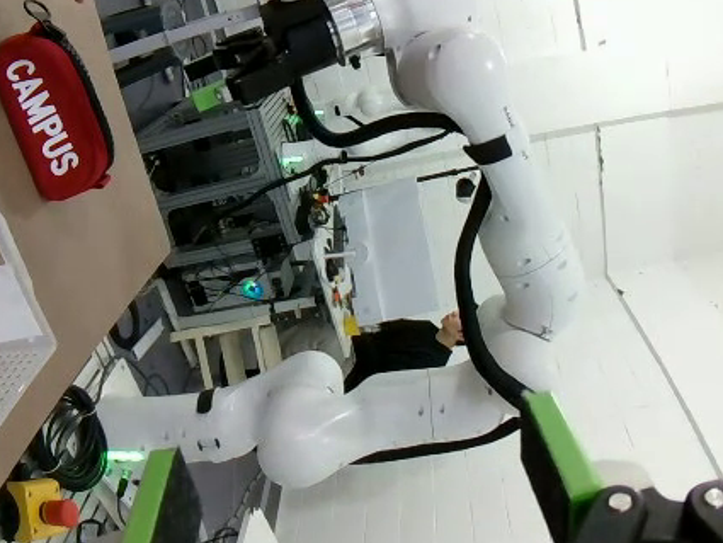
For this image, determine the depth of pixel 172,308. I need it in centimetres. 291.6
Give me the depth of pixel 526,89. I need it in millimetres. 3781
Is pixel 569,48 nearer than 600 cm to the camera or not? Yes
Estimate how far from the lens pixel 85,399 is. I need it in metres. 0.850
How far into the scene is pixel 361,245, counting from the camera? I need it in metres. 2.853
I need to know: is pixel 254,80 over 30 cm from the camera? Yes
